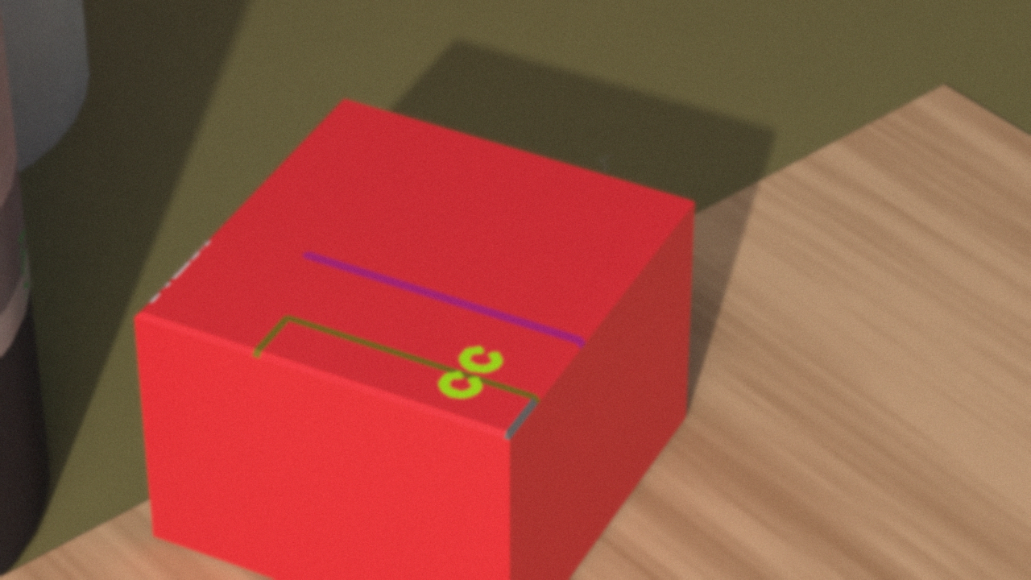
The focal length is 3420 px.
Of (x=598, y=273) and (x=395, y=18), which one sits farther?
(x=395, y=18)

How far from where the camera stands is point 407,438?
51.2 centimetres

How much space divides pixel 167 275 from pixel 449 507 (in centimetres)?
11.5

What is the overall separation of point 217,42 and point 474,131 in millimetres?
59

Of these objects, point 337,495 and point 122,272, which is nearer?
point 337,495

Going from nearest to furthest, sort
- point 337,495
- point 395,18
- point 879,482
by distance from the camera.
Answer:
1. point 337,495
2. point 879,482
3. point 395,18

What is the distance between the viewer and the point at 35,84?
0.63m

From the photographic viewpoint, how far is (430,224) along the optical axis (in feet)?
1.78

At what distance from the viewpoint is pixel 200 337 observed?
0.52m

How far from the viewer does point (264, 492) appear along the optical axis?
1.751ft

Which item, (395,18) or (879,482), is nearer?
(879,482)

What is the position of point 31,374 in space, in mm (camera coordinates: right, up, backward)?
(-77, -14, -543)

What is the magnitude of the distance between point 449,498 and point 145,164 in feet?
0.48

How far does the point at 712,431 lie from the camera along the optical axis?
1.886 ft

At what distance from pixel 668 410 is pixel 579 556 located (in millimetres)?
34

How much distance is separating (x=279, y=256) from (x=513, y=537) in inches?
2.35

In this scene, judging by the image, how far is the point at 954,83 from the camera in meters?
0.66

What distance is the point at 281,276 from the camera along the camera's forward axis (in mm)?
532

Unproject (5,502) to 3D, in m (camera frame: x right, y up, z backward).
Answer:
(-0.081, -0.034, -0.540)

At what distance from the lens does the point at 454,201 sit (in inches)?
21.55

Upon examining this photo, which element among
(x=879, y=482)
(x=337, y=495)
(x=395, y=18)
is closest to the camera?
(x=337, y=495)

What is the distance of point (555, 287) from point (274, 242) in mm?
46

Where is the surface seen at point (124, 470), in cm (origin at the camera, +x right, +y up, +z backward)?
(-6.5, -3.0, -56.9)
